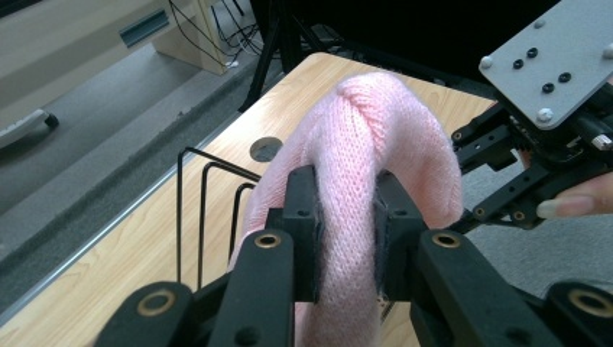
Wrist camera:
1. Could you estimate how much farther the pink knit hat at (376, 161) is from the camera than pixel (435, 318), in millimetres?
By about 28 mm.
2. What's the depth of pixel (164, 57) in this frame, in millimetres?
1802 mm.
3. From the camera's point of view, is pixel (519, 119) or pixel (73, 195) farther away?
Pixel (73, 195) is deeper.
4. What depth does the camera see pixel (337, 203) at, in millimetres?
Depth: 86 mm.
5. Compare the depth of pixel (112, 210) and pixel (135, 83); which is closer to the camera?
The nearer one is pixel (112, 210).
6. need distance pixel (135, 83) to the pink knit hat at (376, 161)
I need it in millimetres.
1884 mm or so.
